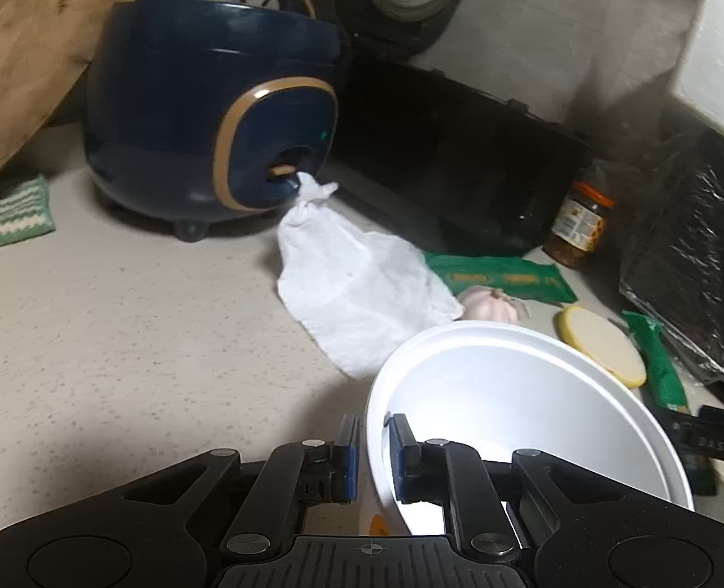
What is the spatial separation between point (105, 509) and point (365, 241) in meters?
0.28

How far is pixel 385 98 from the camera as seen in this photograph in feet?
1.25

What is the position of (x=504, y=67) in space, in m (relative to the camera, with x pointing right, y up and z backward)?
(0.229, 0.375, -0.574)

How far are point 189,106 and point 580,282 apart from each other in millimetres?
508

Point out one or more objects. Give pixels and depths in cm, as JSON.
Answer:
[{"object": "white bowl", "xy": [524, 396], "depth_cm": 19.8}]

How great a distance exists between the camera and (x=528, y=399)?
198mm

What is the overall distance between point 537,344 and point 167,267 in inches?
9.79

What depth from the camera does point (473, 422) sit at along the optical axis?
0.20m

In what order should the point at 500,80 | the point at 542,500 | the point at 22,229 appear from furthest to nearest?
the point at 500,80 → the point at 22,229 → the point at 542,500

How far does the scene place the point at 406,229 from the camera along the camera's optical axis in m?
0.41

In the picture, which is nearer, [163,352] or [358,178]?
[163,352]

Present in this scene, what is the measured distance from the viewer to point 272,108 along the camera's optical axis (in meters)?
0.25

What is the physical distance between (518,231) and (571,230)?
185mm

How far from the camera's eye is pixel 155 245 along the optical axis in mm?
295

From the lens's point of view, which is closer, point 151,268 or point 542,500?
point 542,500

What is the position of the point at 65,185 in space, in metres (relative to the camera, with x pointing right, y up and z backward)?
(-0.304, 0.117, -0.333)

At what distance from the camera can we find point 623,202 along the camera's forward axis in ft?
1.73

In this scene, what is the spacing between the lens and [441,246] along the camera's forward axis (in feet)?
1.32
